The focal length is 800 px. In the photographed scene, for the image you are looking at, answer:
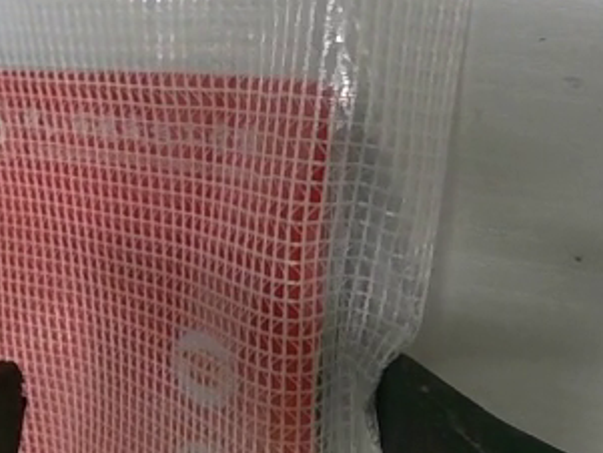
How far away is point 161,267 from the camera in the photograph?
16.4 cm

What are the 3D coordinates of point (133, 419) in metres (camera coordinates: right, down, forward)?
(-0.039, 0.045, 0.179)

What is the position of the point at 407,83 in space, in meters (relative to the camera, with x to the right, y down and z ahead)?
(0.017, -0.024, 0.137)

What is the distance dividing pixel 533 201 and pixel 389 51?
35mm

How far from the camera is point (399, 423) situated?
12.9cm

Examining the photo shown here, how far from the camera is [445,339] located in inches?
5.76

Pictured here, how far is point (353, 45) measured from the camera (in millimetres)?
138

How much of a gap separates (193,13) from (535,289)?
8.0 cm

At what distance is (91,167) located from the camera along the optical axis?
16.8 centimetres

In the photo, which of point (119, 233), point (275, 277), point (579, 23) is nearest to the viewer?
point (579, 23)

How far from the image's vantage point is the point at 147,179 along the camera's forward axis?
0.16 metres

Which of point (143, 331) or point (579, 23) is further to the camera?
point (143, 331)

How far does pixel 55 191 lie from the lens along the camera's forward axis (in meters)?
0.17

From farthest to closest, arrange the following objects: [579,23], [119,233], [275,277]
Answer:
[119,233]
[275,277]
[579,23]

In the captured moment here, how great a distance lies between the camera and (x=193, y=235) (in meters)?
0.16

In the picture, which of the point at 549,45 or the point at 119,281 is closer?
the point at 549,45

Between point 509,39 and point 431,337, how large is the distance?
5.3 cm

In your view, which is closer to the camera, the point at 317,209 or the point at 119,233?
the point at 317,209

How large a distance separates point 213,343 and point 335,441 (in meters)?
0.03

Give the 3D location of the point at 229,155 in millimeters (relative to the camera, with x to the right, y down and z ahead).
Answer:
(-14, -13, 150)

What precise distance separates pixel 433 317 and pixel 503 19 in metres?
0.05

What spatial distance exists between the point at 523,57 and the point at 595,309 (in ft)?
0.14

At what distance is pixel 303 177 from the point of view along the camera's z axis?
0.14 metres
